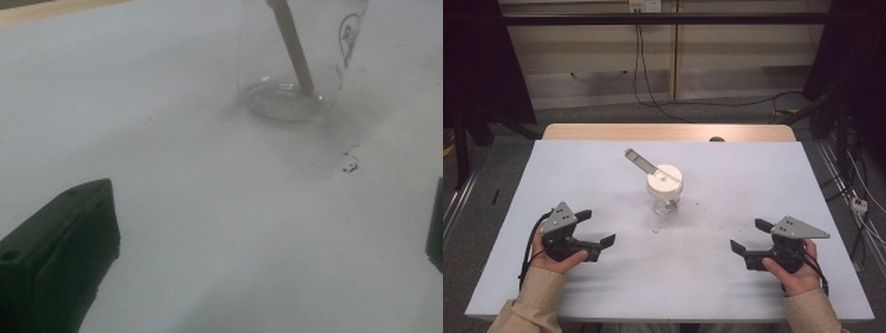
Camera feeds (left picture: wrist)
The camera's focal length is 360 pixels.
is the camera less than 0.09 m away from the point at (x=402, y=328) No.
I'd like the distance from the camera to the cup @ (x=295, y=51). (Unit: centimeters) About 19.5 cm.
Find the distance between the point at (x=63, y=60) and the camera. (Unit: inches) About 11.2 in.
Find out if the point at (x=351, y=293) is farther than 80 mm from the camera Yes.
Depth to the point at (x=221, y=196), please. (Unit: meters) About 0.188 m.
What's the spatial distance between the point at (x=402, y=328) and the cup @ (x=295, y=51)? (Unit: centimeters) About 14.3 cm.
